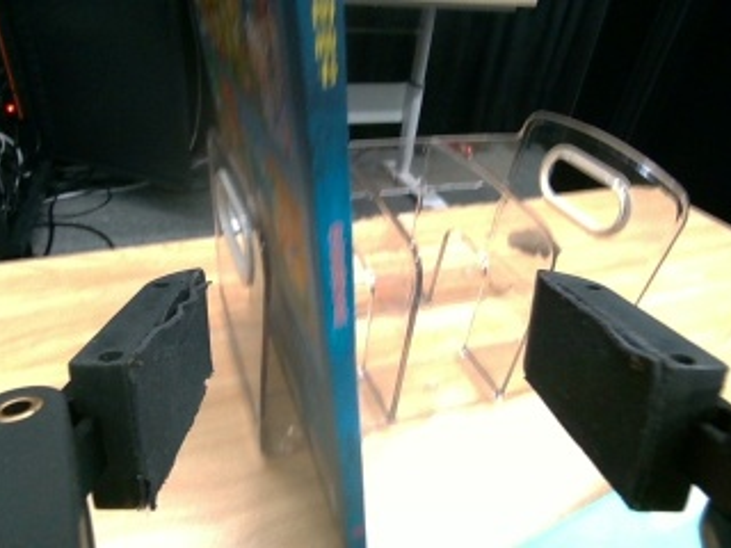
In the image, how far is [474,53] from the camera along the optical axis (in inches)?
88.21

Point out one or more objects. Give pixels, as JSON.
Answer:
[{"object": "book", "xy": [314, 284]}]

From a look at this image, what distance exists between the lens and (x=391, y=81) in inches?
77.38

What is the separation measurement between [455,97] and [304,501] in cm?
230.6

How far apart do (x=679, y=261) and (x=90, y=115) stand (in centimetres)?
170.2

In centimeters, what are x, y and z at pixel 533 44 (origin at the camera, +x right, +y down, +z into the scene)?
(76.3, -105.3, 234.2)

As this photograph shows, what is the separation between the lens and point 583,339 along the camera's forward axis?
8.5 cm

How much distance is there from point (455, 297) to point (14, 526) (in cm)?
39.3

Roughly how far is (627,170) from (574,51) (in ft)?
8.169

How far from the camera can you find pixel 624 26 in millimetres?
1328

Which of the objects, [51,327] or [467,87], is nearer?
[51,327]

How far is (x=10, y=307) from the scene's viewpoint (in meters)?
0.343

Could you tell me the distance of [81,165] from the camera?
1.723 m

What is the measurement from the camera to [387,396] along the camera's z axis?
0.323 metres

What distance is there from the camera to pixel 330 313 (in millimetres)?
122

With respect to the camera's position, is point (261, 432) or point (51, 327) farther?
point (51, 327)

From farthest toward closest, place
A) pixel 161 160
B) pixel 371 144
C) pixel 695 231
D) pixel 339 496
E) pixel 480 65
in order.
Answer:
pixel 480 65
pixel 161 160
pixel 695 231
pixel 371 144
pixel 339 496

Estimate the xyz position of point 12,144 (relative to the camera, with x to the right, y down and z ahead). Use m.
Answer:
(-1.082, -0.396, 1.421)
